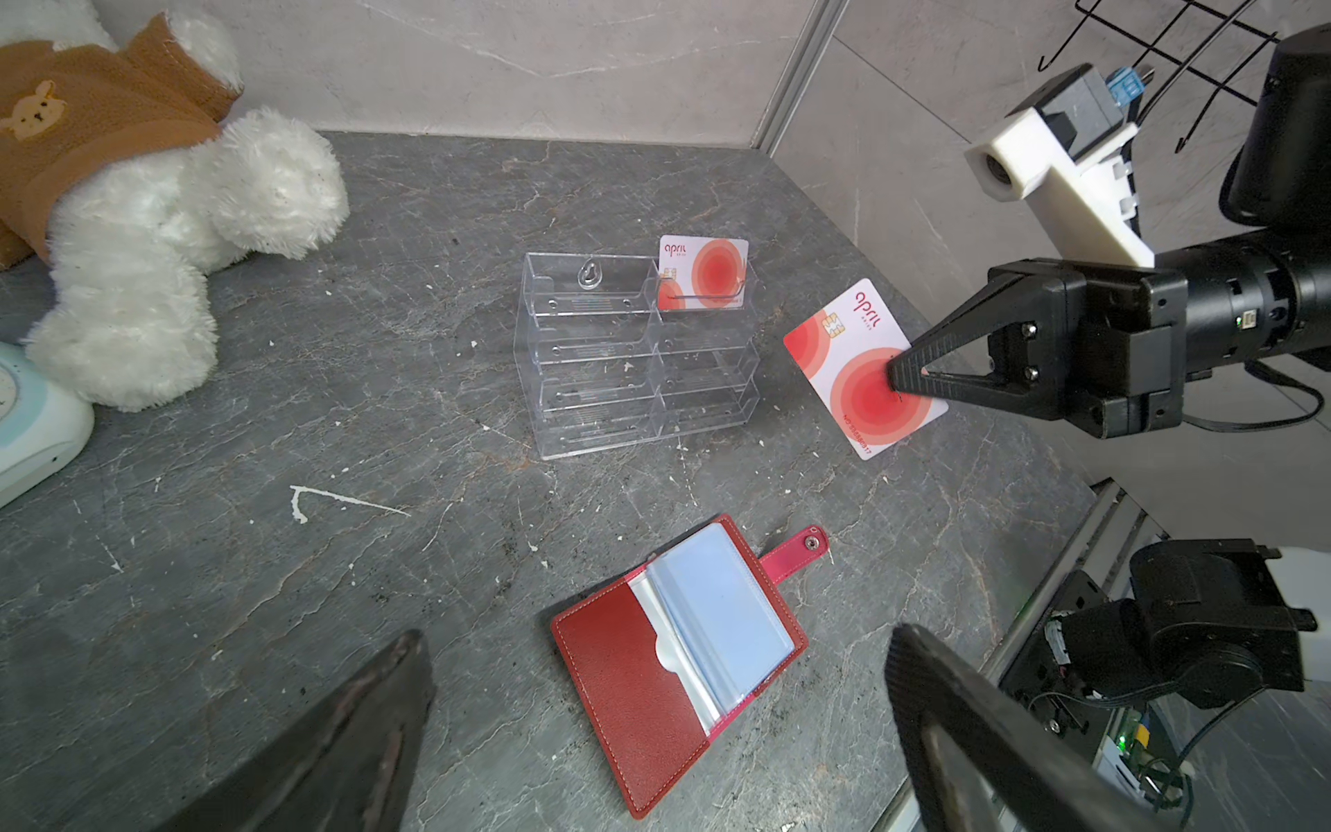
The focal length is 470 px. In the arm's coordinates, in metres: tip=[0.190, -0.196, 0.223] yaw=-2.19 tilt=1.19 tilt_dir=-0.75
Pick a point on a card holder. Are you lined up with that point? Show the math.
Card holder: at (658, 660)
Where the gripper would land if lowered vertically: (535, 764)
Error right in the image ≈ 0.067 m
Error up in the image ≈ 0.049 m
Image right, in the arm's axes = (cos(yaw), sin(yaw)) = (cos(-2.19), sin(-2.19)) = (-0.580, -0.814)
Image up, in the arm's axes = (-sin(yaw), cos(yaw)) = (0.814, -0.580)
Move = error right × image right + error up × image up = 0.067 × (-0.580, -0.814) + 0.049 × (0.814, -0.580) = (0.001, -0.083) m
Goal = tip + move = (0.190, -0.196) + (0.001, -0.083) = (0.191, -0.279) m
Distance to move = √(0.001² + (-0.083)²) = 0.083 m
Lined up (within 0.02 m)? 0.083 ≥ 0.02, so no
